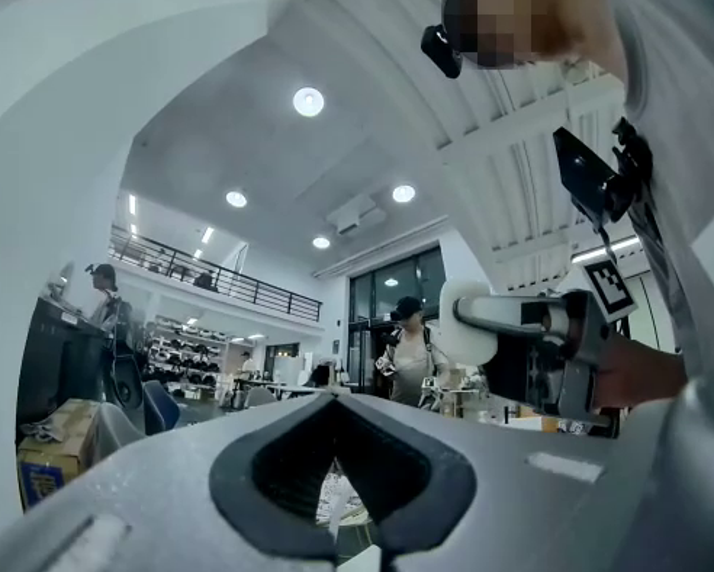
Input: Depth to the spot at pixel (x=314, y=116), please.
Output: It's 3552 millimetres away.
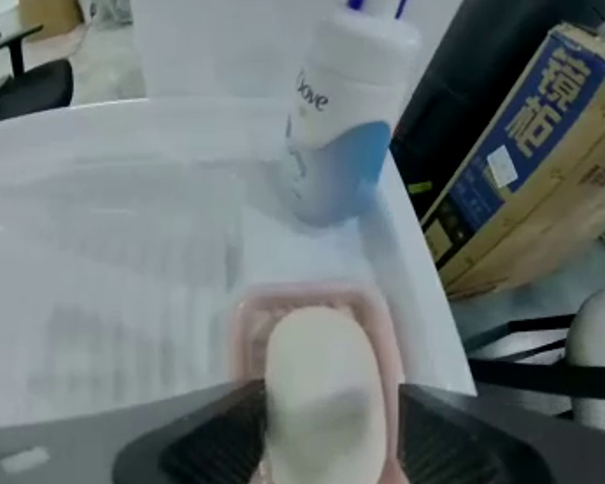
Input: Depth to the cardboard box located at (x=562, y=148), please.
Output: It's 247 millimetres away.
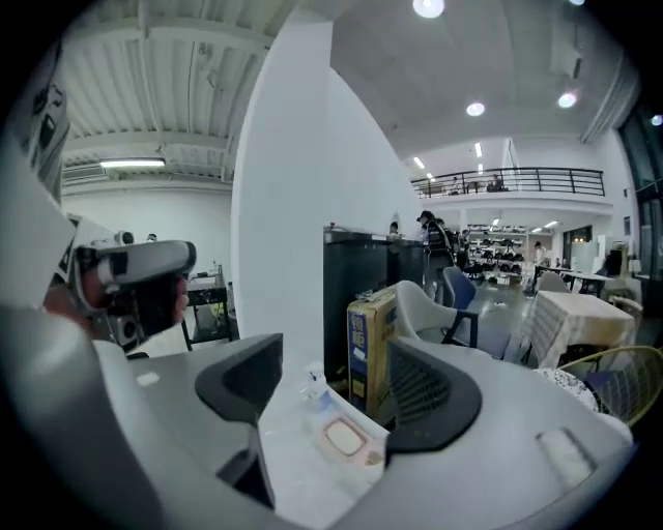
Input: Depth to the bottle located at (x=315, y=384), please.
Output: It's 351 millimetres away.
